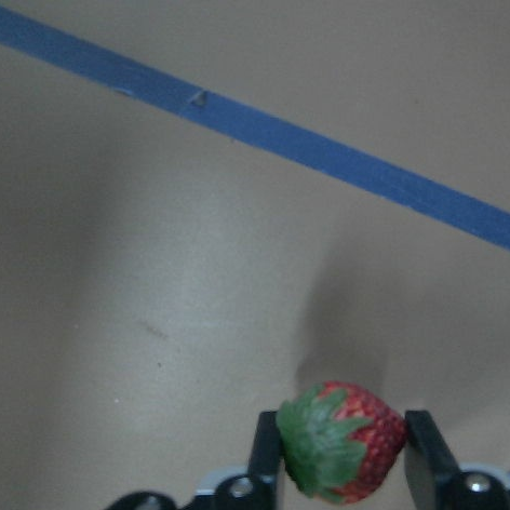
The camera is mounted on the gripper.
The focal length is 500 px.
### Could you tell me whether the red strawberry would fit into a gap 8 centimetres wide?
yes

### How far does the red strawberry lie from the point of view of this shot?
12.9 centimetres

